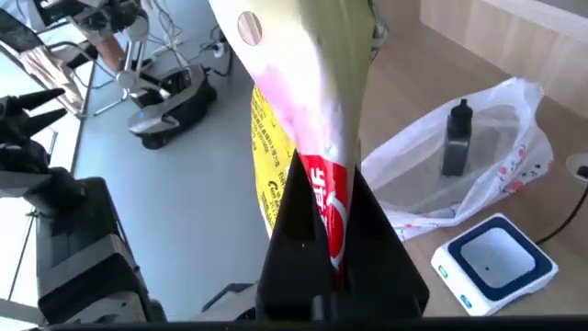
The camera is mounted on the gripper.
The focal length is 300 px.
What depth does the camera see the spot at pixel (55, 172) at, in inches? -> It's about 23.1 in away.
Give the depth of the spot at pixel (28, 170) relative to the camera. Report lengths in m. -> I'd say 0.541 m.
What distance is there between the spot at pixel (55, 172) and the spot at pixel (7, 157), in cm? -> They're about 8.9 cm apart.
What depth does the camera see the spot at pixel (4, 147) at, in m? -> It's roughly 0.493 m from the lens.
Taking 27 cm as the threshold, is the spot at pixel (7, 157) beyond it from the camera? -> Yes.
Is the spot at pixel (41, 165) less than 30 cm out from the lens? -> No.
